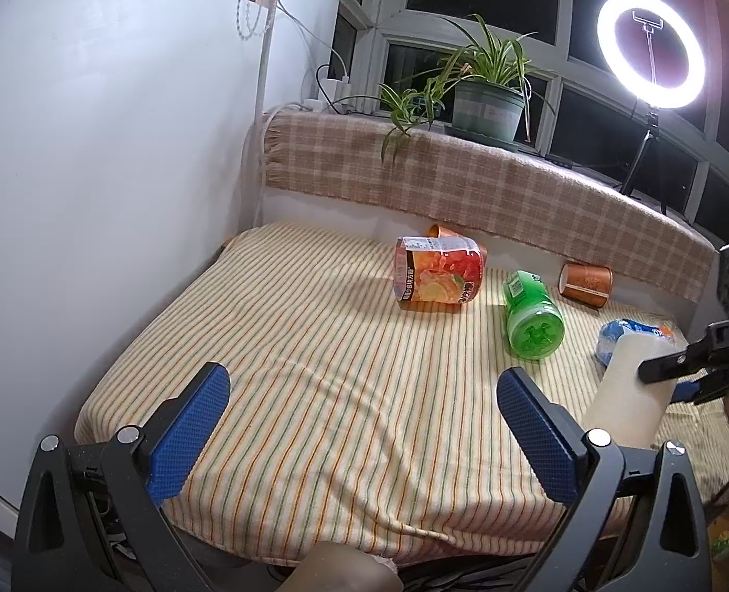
Q1. In terms of distance from the camera, does pixel [464, 165] exceed pixel [172, 452]?
A1. yes

Q2. In terms of distance from the camera, does pixel [562, 119] exceed pixel [398, 189]?
A2. yes

Q3. In terms of distance from the camera, does pixel [556, 381] exceed pixel [264, 15]?
A3. no

Q4. What is the true 3D distance from pixel [264, 15] to pixel [398, 189], in cm?
A4. 38 cm

